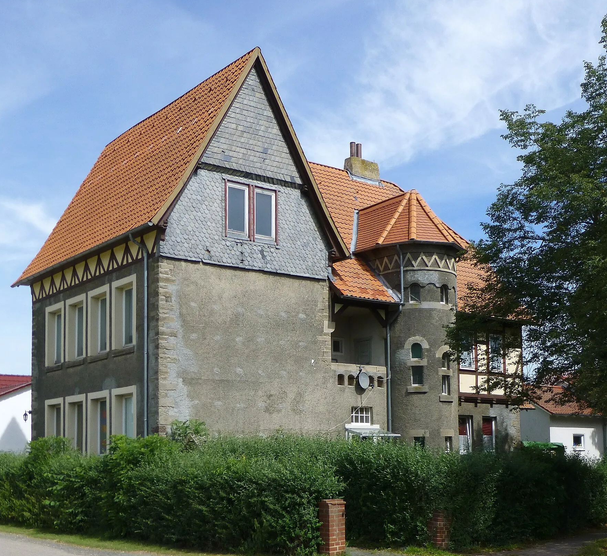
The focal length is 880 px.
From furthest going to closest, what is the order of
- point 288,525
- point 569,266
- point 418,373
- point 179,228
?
1. point 418,373
2. point 179,228
3. point 569,266
4. point 288,525

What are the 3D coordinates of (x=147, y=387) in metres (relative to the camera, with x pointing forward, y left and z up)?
(21.44, 3.81, -2.66)

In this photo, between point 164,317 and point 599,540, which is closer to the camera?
point 599,540

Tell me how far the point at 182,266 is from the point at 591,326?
33.4 feet

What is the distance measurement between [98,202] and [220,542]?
13643 mm

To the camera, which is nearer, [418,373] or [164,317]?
[164,317]

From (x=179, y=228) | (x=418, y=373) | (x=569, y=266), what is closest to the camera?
(x=569, y=266)

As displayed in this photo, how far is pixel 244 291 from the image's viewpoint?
2293cm

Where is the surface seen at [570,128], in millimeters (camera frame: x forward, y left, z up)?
(19099, -5836, 3279)

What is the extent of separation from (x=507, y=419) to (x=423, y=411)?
5.95 m

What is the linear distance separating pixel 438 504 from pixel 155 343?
8484 mm

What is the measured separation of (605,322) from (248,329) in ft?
31.9

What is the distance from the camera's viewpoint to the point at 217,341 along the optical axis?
72.9 ft

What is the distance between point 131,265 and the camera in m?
22.7

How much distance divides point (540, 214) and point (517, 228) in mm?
791

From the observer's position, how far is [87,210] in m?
26.9

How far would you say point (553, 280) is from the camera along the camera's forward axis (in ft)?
62.1

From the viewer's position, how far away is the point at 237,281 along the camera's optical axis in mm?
22851

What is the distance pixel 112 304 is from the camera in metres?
23.4

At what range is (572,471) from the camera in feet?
64.9

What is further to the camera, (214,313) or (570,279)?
(214,313)

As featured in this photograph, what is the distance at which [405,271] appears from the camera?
2660 cm

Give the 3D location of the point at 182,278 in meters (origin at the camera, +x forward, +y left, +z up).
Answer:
(21.87, 3.01, -0.02)
